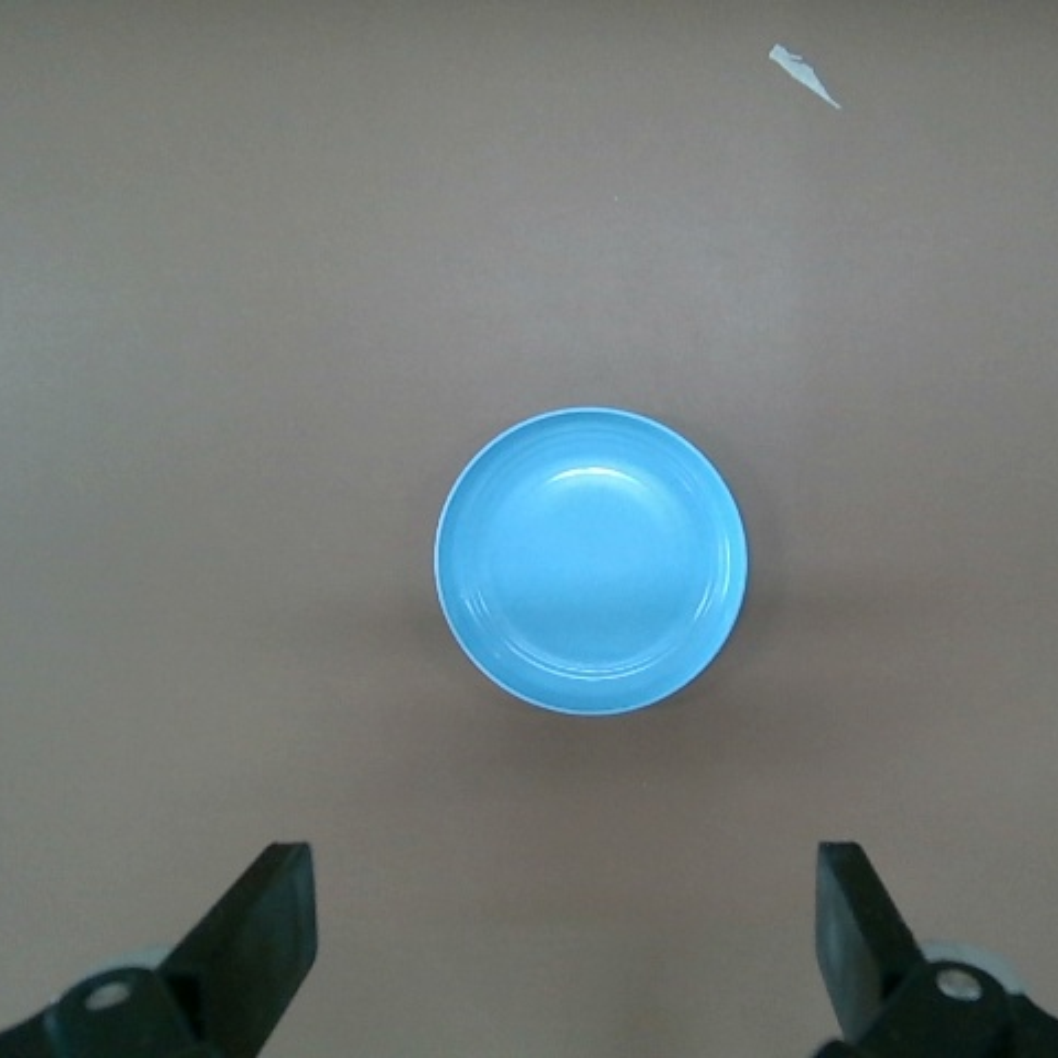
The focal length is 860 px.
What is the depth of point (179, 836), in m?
0.598
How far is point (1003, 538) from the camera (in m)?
0.556
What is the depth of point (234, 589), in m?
0.572
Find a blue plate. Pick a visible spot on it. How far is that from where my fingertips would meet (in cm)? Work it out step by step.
Where the fingertips would meet: at (568, 861), depth ≈ 16.4 cm
Blue plate: at (594, 545), depth ≈ 55.6 cm
Forward = object depth - fingertip depth = 55.6 - 16.4 = 39.2 cm
Right of the fingertips ≈ -0.8 cm
Down from the fingertips ≈ -5.8 cm
Distance = √(forward² + right² + down²) = √(39.2² + (-0.8)² + (-5.8)²) = 39.6 cm
